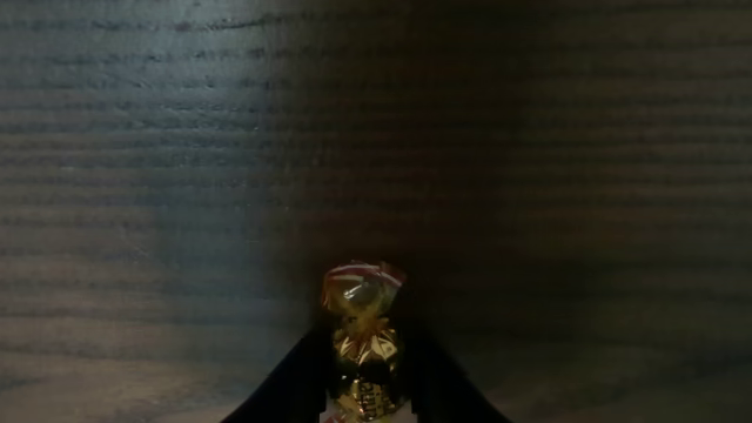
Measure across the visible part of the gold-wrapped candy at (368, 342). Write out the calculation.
Real size: about 1.5 cm
Opposite edges: (333, 342), (401, 342)
Size in pixels = 401 - 333 = 68 px
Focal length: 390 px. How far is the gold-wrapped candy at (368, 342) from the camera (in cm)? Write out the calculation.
Distance = focal length * real size / size in pixels = 390 * 1.5 / 68 = 8.6 cm
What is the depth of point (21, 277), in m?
0.085
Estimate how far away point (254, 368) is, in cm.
9.8
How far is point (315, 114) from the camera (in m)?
0.073
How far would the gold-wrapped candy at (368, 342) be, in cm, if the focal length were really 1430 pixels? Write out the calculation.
Distance = focal length * real size / size in pixels = 1430 * 1.5 / 68 = 31.5 cm
